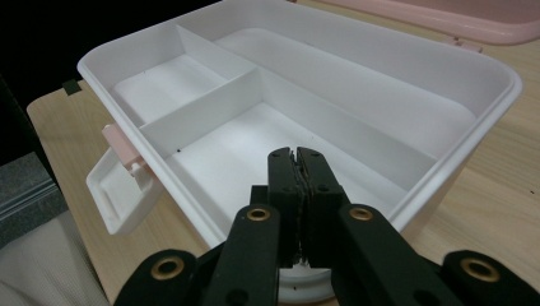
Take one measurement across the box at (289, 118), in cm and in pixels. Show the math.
True size ≈ 17.7 cm
Edge pixels: (105, 130), (509, 105)
Apparent size = sqrt((509 - 105)^2 + (130 - 105)^2) = 405 px
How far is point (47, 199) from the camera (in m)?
0.926
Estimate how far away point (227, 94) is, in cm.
15.3
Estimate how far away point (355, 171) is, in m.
0.129
